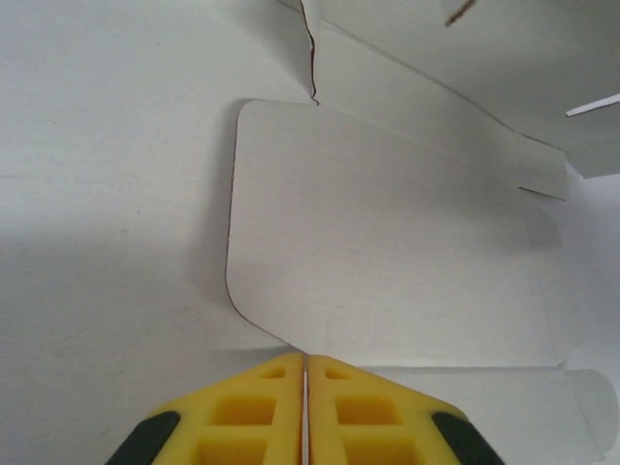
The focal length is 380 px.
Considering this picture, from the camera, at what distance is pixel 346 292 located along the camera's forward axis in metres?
0.138

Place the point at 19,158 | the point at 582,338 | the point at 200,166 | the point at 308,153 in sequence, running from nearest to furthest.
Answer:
the point at 19,158, the point at 200,166, the point at 308,153, the point at 582,338

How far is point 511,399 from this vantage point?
6.81 inches

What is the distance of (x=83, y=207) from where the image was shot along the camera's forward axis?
0.100 metres

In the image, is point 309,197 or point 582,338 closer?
point 309,197

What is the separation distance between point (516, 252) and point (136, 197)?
188 millimetres

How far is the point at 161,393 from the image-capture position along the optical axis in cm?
10.1

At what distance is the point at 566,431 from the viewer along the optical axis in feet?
0.627

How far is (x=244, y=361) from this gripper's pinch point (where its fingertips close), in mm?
31

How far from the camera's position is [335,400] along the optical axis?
6.9 centimetres

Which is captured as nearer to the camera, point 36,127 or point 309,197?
point 36,127

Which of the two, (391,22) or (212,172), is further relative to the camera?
(391,22)

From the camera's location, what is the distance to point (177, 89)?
0.396 feet

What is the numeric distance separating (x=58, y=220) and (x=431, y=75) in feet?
0.569

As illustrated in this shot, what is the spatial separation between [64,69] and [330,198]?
92 millimetres

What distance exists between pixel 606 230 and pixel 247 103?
11.01 inches

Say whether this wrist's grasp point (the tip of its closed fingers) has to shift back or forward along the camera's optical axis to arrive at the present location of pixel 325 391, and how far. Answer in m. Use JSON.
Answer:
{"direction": "back", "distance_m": 0.022}

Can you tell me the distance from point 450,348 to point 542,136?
0.155 meters

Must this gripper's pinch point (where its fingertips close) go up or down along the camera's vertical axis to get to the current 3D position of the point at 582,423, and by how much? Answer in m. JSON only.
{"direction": "down", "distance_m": 0.067}

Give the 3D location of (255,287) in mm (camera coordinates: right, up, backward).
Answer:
(-16, -18, -122)

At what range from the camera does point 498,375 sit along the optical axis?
17.2 centimetres

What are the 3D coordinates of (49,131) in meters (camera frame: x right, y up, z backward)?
(-0.068, 0.027, -0.099)

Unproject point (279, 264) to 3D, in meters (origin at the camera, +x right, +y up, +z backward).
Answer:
(-0.009, -0.011, -0.127)

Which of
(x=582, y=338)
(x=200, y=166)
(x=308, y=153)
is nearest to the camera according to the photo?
(x=200, y=166)

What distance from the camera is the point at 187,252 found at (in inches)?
4.45

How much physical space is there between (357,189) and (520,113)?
0.127 m

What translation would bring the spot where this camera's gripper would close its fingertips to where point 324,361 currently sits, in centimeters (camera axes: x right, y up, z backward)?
(0.2, 0.6, 0.8)
